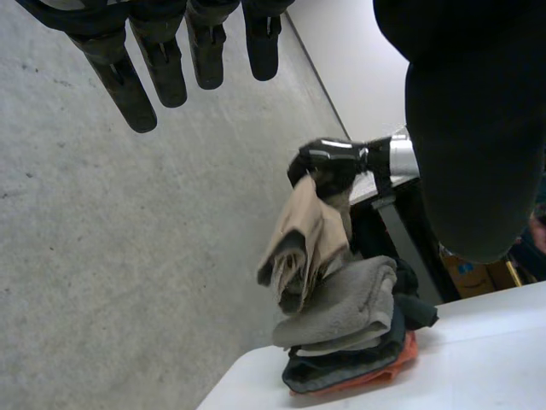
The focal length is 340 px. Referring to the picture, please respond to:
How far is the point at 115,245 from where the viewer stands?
735mm

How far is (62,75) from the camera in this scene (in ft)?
2.597

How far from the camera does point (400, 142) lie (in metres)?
0.507

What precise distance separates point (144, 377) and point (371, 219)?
1.465 meters

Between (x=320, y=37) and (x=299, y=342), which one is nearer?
(x=299, y=342)

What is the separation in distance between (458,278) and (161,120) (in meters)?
1.535

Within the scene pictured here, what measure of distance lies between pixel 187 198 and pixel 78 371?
1.667ft

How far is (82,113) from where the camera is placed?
0.797 m

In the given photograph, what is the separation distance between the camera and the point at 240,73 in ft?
5.150

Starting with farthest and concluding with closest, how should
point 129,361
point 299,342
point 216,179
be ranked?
point 216,179
point 129,361
point 299,342

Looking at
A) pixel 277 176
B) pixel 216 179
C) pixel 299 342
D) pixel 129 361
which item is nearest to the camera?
pixel 299 342

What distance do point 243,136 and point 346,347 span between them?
103.1 centimetres

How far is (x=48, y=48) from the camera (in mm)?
788

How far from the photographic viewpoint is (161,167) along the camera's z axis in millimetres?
938

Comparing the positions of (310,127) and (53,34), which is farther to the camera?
(310,127)

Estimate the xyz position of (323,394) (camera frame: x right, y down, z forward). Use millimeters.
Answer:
(84, 313, 559)

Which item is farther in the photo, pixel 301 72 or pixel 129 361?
pixel 301 72

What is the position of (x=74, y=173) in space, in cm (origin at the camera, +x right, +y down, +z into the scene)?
(-43.3, -7.4, 72.2)

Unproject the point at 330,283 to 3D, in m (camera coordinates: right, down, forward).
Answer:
(0.091, 0.120, 0.536)

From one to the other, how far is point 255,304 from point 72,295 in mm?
539

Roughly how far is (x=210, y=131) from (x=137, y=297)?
2.181 ft

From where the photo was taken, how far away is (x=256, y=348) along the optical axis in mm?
964

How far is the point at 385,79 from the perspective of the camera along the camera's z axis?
92.70 inches
